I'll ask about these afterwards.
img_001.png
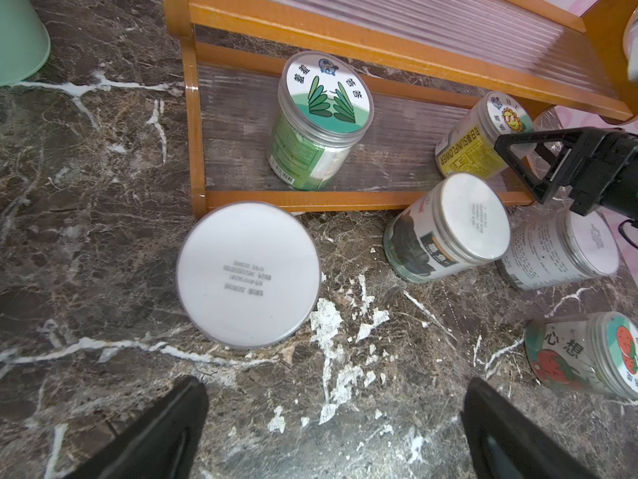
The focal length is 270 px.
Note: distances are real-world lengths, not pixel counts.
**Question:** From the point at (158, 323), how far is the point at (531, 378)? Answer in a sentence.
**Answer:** distance from the point at (158, 323) to the point at (531, 378) is roughly 16.9 in

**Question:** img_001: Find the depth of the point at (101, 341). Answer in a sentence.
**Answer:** In camera coordinates, the point at (101, 341) has a depth of 8.3 in.

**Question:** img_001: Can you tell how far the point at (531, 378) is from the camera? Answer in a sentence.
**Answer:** From where the picture was taken, the point at (531, 378) is about 13.0 in away.

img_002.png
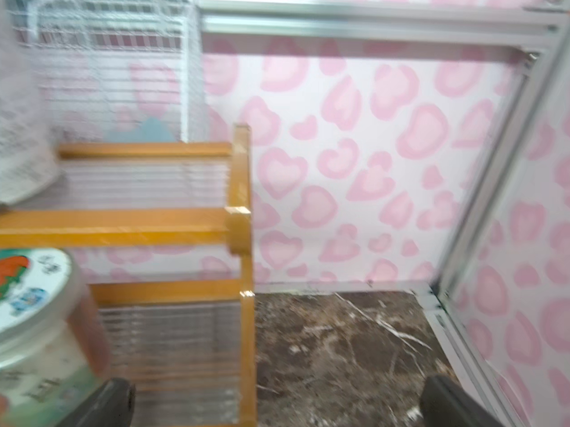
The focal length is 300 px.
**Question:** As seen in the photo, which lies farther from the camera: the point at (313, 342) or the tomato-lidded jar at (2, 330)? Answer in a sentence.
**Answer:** Of the point at (313, 342) and the tomato-lidded jar at (2, 330), the one with the larger depth is the point at (313, 342).

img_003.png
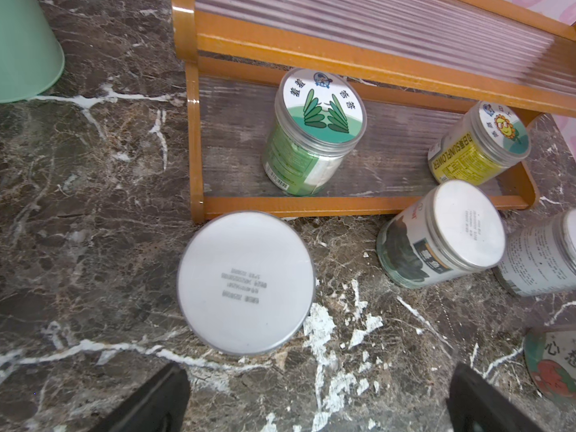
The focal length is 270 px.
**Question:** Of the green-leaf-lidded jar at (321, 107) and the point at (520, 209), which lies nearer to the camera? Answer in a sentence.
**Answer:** In this photo, of the green-leaf-lidded jar at (321, 107) and the point at (520, 209), the one closer to the camera is the green-leaf-lidded jar at (321, 107).

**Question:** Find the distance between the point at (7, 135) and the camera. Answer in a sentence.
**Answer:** Along the camera's viewing axis, the point at (7, 135) is 10.6 in out.

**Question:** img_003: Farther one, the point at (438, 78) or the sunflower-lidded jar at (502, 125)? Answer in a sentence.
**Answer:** Measured from the camera, the farther of the point at (438, 78) and the sunflower-lidded jar at (502, 125) is the sunflower-lidded jar at (502, 125).

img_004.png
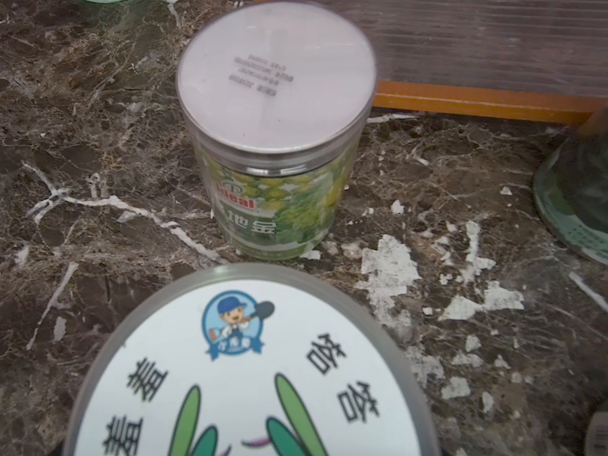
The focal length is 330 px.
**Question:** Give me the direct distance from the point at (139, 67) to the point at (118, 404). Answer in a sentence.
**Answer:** In the real scene, the point at (139, 67) and the point at (118, 404) are separated by 11.4 in, point to point.

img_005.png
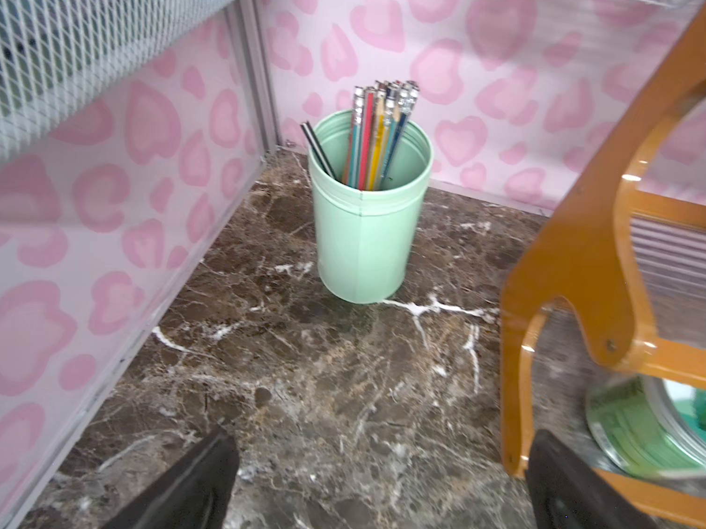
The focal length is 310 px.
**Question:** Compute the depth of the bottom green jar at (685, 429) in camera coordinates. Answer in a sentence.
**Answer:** Along the camera's viewing axis, the bottom green jar at (685, 429) is 7.4 in out.

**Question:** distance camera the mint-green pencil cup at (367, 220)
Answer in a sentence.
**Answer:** The depth of the mint-green pencil cup at (367, 220) is 9.7 in.

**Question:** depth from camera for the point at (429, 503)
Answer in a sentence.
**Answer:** The point at (429, 503) lies at roughly 9.9 in from the camera.

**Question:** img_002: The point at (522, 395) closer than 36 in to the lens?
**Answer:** yes

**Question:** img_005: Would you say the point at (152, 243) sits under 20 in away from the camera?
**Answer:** yes

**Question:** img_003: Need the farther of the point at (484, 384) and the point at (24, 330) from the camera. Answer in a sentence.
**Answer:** Between the point at (484, 384) and the point at (24, 330), the one lying at greater depth is the point at (24, 330).

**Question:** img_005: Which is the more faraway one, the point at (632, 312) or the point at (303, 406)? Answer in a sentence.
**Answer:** Between the point at (632, 312) and the point at (303, 406), the one lying at greater depth is the point at (303, 406).

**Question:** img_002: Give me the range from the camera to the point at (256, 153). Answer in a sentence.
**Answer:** The point at (256, 153) sits 16.8 in from the camera.

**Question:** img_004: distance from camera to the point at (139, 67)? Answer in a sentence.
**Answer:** Measured from the camera, the point at (139, 67) is 11.0 in away.

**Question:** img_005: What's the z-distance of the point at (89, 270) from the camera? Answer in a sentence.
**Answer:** Along the camera's viewing axis, the point at (89, 270) is 12.6 in out.

